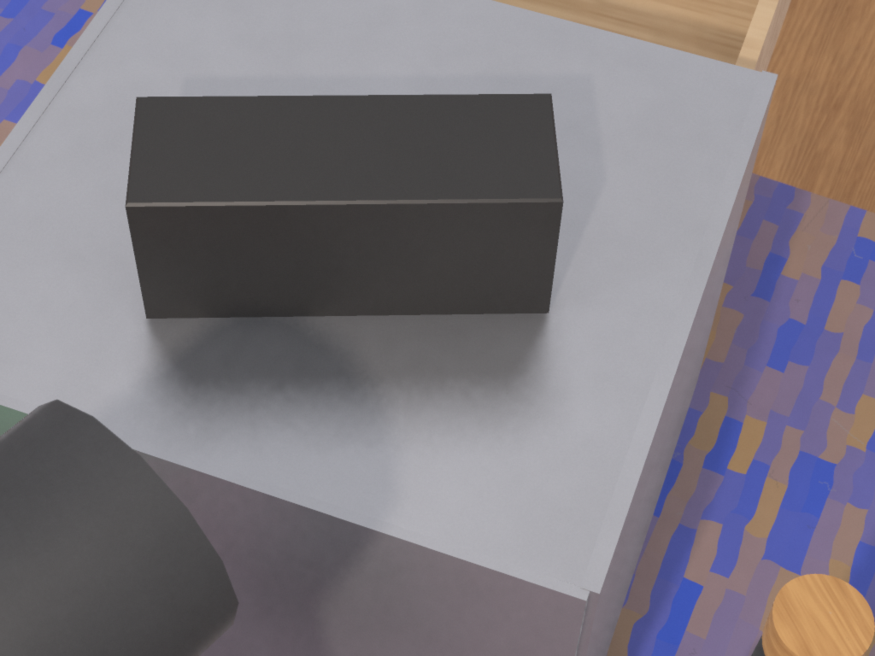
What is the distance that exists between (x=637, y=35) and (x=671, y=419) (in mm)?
241

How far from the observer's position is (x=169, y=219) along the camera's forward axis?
53.0 cm

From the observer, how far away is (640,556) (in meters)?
0.76

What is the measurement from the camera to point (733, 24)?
2.674 feet

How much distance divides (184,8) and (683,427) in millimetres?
315

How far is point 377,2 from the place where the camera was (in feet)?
2.21

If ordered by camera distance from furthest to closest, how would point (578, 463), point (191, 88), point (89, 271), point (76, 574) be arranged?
point (191, 88), point (89, 271), point (578, 463), point (76, 574)

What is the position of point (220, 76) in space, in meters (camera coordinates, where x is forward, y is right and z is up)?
(0.644, -0.084, 0.098)

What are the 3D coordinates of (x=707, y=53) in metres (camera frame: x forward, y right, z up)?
(0.802, 0.131, 0.133)

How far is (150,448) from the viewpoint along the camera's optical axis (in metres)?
0.54

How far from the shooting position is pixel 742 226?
0.88m

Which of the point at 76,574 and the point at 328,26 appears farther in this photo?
the point at 328,26

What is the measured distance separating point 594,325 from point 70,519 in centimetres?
27.7

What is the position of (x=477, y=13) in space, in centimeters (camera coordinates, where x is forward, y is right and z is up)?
(67.0, 1.6, 12.8)

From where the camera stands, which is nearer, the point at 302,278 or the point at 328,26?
the point at 302,278

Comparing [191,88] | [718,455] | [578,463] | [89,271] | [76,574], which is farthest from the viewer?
[718,455]

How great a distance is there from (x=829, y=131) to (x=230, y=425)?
5.013ft

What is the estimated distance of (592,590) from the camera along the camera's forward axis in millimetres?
513

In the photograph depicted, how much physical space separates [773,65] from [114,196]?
1534 millimetres

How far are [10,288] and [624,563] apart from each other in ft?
0.81

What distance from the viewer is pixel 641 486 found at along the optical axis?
22.38 inches

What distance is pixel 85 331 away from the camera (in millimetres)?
568

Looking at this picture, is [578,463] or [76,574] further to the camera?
[578,463]
